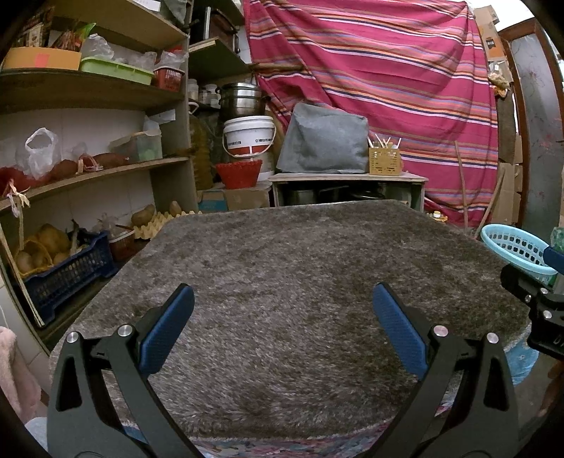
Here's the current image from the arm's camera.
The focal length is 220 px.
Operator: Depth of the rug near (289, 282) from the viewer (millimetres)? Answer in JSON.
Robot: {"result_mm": 294}
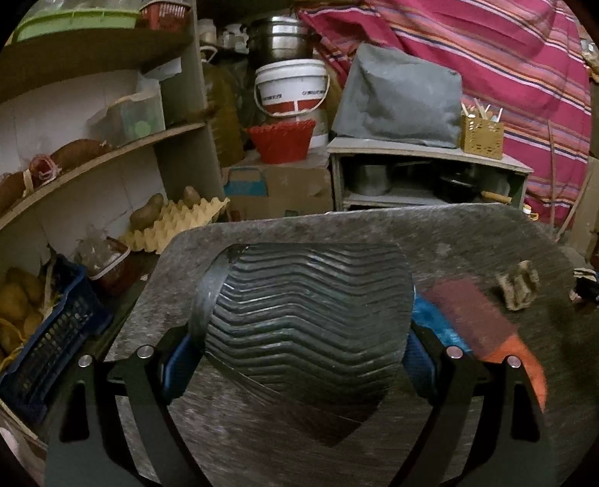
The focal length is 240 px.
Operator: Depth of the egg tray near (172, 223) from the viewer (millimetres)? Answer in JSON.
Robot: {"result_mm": 627}
